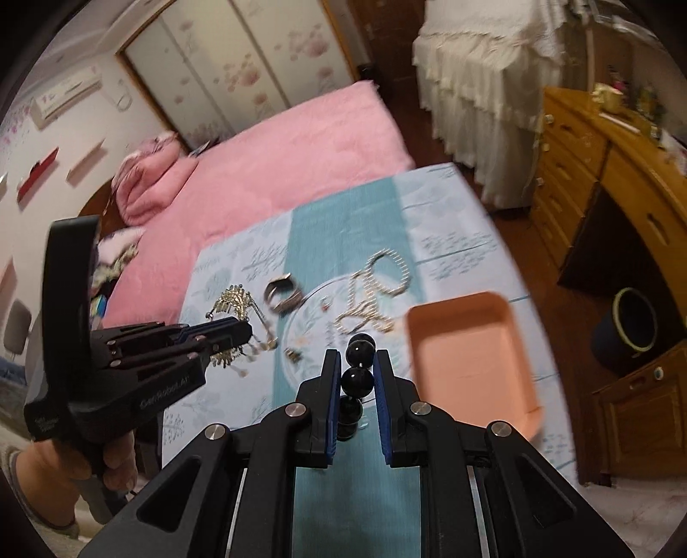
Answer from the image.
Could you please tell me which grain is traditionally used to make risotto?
Short-grain rice, such as arborio

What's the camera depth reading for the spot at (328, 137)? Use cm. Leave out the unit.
101.6

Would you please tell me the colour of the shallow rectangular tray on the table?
Light orange or peach

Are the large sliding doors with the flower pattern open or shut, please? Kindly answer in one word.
Shut

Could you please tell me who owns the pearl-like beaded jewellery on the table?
I'm sorry, but I can't tell who owns it from the photo.

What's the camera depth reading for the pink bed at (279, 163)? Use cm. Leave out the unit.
103.0

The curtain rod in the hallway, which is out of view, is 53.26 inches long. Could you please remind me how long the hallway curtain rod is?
53.26 inches

